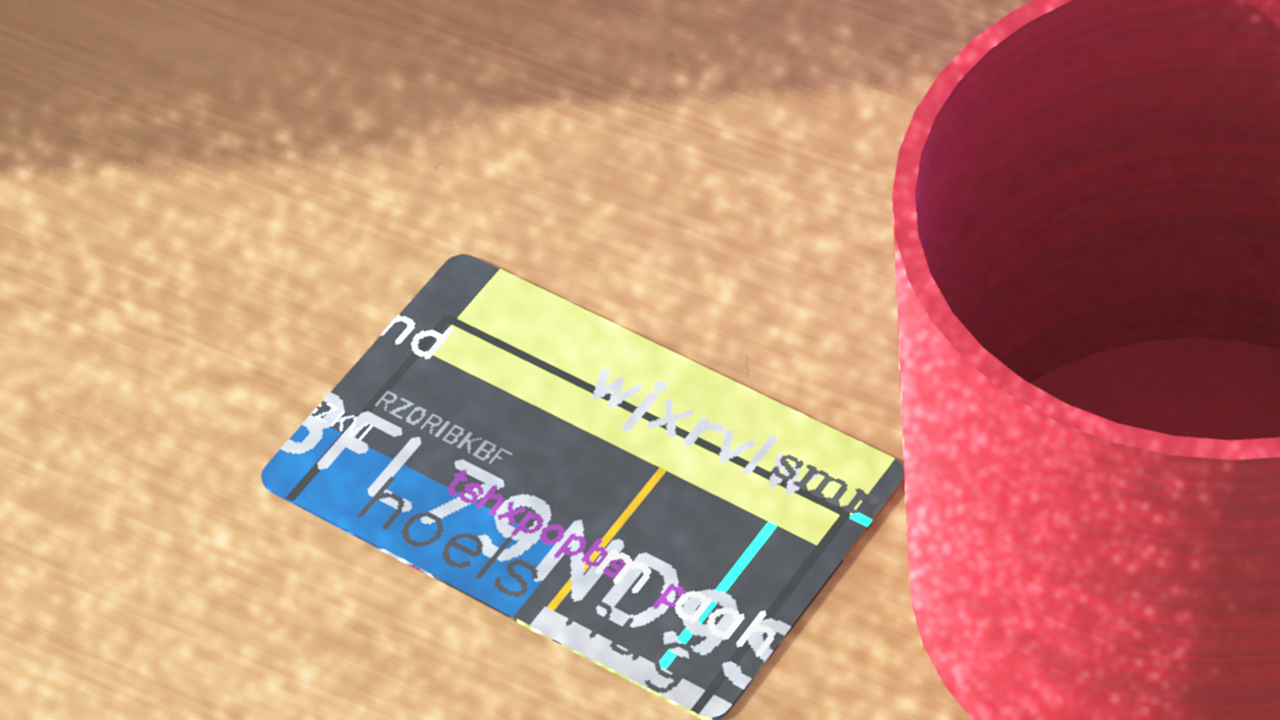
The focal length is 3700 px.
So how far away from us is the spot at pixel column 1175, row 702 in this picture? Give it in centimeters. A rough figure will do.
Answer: ~50 cm
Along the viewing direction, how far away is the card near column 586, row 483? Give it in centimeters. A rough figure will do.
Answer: ~56 cm
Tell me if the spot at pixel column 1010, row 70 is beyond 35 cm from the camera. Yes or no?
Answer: yes
